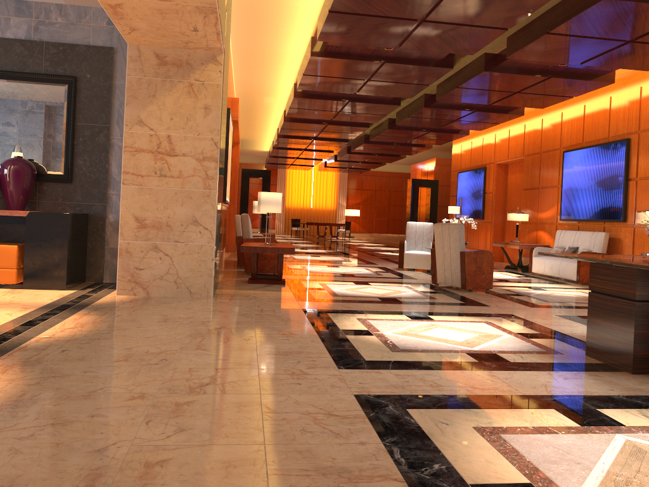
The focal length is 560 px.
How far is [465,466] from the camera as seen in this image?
86.5 inches

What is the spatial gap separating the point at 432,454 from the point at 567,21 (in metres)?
5.61

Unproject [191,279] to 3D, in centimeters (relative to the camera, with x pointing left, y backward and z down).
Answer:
(147, -622, 65)

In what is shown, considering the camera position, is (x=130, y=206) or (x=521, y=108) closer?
(x=130, y=206)

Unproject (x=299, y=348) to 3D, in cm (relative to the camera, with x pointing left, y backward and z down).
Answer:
(18, -405, 92)

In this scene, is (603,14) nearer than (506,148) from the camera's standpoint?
Yes

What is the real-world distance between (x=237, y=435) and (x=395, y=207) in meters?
29.5

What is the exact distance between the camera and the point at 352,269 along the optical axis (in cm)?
1079

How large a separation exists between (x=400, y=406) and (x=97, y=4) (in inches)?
251

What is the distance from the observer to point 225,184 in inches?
342

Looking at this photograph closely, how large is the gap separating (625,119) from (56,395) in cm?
1007

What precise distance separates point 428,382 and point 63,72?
603 centimetres

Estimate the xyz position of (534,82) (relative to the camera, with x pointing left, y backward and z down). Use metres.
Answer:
(-3.36, -8.97, -2.22)

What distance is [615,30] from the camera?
21.4 feet

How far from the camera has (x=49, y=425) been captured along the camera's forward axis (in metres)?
2.41

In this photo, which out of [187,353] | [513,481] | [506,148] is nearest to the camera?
[513,481]

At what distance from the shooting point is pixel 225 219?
10773mm

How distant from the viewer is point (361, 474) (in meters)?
2.08

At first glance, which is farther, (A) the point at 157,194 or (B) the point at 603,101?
(B) the point at 603,101

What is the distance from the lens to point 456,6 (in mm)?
6009

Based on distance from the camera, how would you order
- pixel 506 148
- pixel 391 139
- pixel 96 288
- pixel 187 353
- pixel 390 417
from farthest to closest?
pixel 391 139 > pixel 506 148 > pixel 96 288 > pixel 187 353 > pixel 390 417

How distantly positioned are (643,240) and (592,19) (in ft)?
15.2

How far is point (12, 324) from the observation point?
4368 millimetres
